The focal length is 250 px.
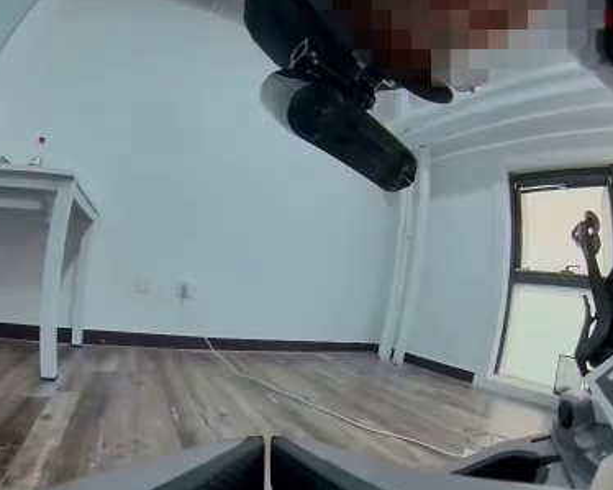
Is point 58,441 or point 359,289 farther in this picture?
point 359,289

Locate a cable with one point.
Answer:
[302,400]

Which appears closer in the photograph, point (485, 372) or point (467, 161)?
point (485, 372)

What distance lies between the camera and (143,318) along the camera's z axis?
120.6cm

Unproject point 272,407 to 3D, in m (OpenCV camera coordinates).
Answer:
(-0.110, 0.589, 0.765)

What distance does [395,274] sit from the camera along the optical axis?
7.379 ft

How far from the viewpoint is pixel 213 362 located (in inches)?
45.87

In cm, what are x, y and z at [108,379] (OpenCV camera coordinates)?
(-75.4, 48.0, 65.9)

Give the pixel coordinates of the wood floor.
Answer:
[66,402]

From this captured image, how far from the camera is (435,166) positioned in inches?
94.69

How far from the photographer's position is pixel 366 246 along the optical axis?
7.854ft

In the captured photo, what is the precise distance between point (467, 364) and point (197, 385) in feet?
6.503

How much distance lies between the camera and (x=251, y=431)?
0.565 m

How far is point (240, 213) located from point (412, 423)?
1.534 m

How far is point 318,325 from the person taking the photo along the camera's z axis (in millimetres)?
1987

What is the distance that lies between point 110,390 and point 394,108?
3419 millimetres

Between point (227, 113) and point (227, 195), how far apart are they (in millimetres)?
609

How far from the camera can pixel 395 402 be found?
103.6 centimetres

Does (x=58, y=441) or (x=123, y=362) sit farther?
(x=123, y=362)
